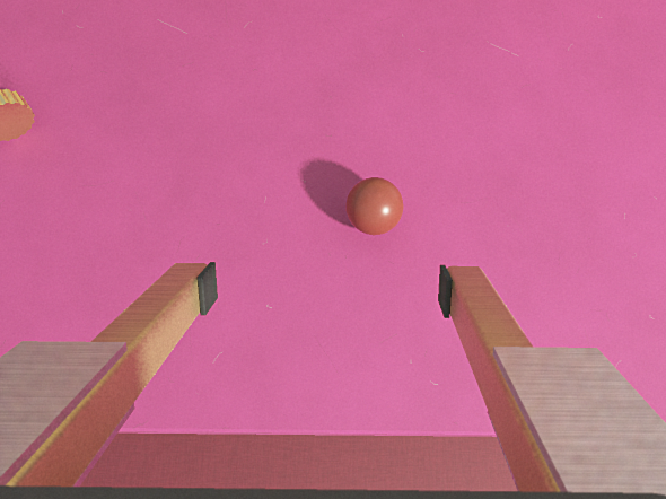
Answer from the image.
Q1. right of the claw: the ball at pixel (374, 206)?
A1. Yes

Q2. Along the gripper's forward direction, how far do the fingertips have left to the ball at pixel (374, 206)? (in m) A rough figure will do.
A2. Approx. 0.22 metres

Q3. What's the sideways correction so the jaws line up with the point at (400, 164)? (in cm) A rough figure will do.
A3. Right 4 centimetres

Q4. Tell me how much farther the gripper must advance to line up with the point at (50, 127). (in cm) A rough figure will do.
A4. Approx. 28 centimetres

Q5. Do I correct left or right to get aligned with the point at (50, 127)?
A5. Left

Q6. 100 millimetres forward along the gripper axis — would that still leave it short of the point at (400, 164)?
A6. Yes

